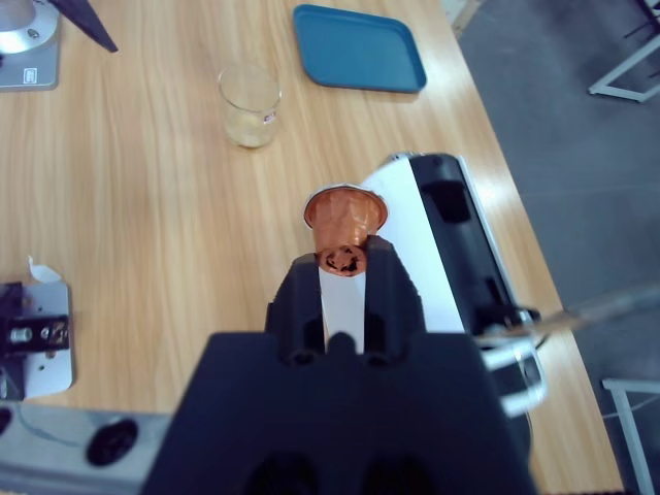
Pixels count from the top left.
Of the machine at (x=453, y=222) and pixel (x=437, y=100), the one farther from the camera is pixel (x=437, y=100).
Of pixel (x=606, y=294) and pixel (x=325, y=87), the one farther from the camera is pixel (x=606, y=294).
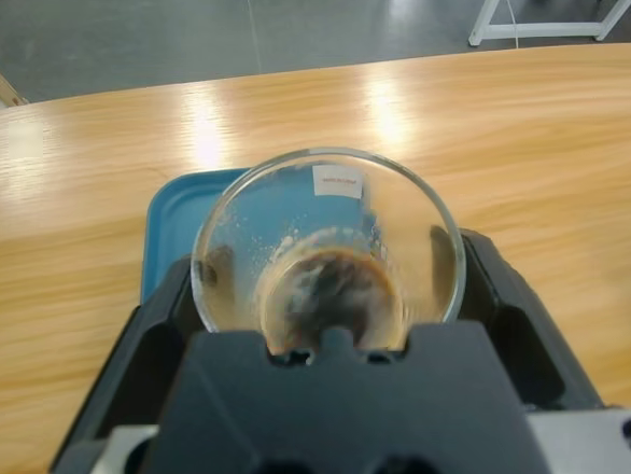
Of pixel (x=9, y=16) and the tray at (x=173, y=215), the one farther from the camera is pixel (x=9, y=16).
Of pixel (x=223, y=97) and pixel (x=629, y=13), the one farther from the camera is pixel (x=629, y=13).
